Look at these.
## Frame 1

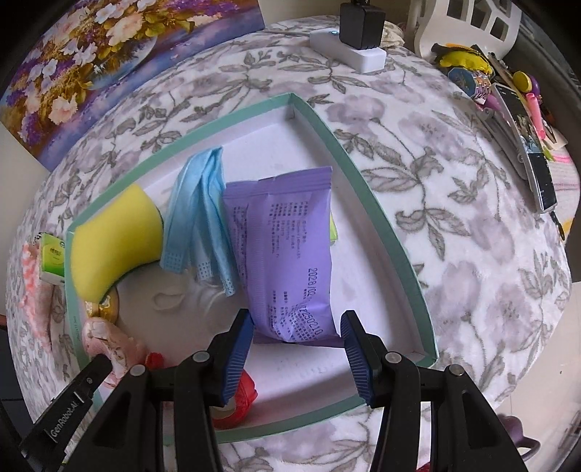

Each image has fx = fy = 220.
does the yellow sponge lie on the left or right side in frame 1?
left
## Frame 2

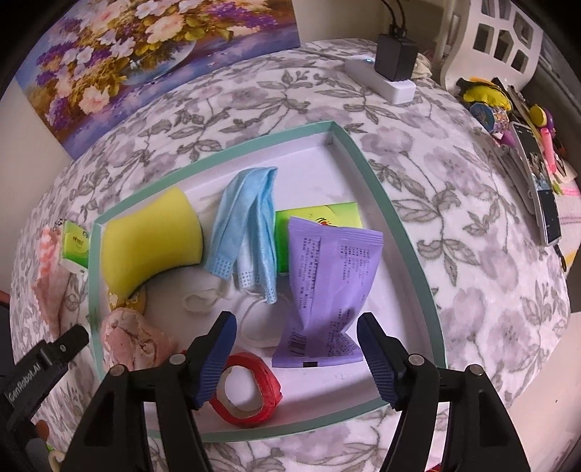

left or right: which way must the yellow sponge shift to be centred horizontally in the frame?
right
